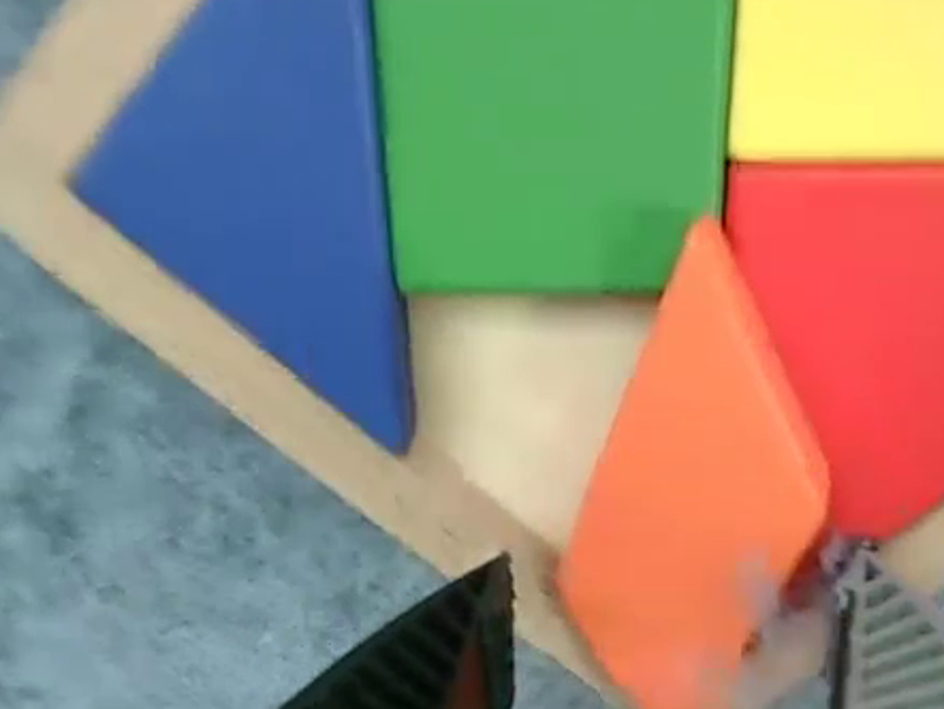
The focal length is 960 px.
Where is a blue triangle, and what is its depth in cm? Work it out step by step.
Position in the image: (257, 169)
Edges: (99, 214), (384, 188)
Size in the image = √((384 − 99)² + (214 − 188)²) = 286 px
Actual size ≈ 3.2 cm
Distance from the camera = focal length × actual size / size in the image = 960 × 3.2 / 286 = 10.7 cm
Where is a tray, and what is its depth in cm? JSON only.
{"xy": [33, 148], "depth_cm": 10.3}
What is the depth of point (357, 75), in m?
0.098
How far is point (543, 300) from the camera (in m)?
0.115
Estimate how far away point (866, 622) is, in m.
0.106
